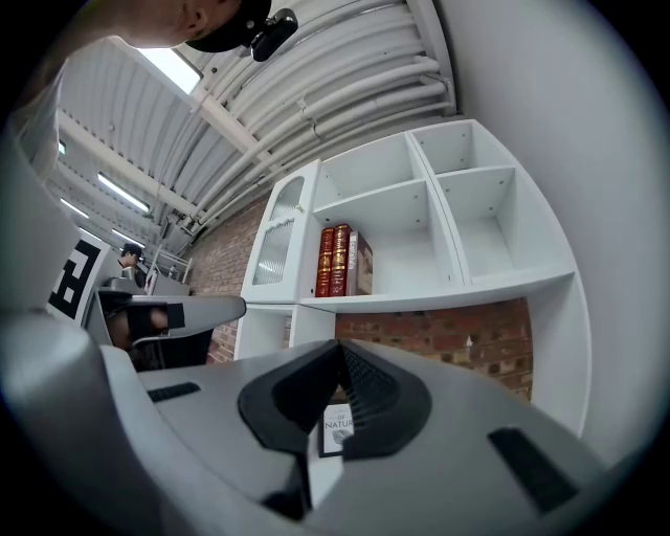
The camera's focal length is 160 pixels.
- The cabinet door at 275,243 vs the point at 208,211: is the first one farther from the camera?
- nope
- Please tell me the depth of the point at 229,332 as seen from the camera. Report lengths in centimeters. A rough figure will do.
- Approximately 104 cm.
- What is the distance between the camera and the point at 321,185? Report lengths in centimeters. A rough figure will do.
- 64 cm or so.
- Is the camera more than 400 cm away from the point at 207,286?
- nope
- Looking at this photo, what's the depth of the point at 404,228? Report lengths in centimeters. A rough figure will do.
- Looks like 59 cm.
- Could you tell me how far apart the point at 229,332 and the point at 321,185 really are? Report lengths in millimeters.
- That's roughly 1228 mm.
